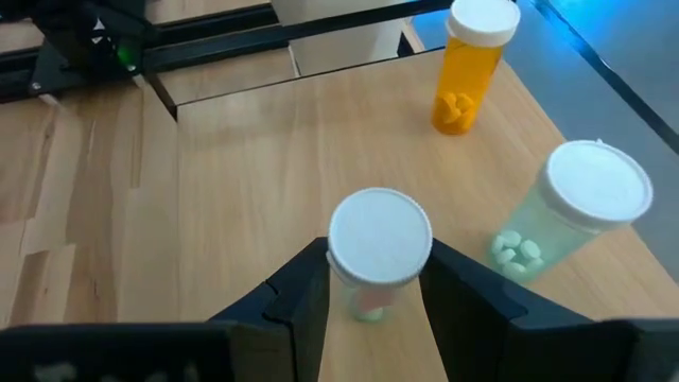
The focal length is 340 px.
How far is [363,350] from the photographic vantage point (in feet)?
0.41

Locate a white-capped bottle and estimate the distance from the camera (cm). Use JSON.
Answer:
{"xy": [379, 238], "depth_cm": 8.8}

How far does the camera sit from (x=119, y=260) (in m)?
0.30

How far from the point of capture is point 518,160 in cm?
16.4

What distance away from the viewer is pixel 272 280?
74mm

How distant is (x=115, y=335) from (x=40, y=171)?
1.439 feet

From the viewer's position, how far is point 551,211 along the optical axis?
0.09 m

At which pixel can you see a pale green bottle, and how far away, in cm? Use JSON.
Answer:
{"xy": [560, 215], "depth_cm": 9.0}

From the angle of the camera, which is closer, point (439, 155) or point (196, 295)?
point (196, 295)

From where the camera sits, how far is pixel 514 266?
0.13m

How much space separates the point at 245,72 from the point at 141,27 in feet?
0.48

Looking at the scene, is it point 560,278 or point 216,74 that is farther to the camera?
point 216,74

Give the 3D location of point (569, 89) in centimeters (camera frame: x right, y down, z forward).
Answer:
(101.1, -46.2, 155.0)

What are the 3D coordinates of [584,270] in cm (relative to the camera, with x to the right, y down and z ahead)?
(9.4, 3.1, 13.5)

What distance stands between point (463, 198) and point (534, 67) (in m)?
1.80

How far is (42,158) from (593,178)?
1.568ft

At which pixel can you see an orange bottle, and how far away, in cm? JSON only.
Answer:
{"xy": [465, 65], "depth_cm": 14.5}

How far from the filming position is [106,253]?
0.31 m

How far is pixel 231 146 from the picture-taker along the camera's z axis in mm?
181

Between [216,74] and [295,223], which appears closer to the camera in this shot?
[295,223]
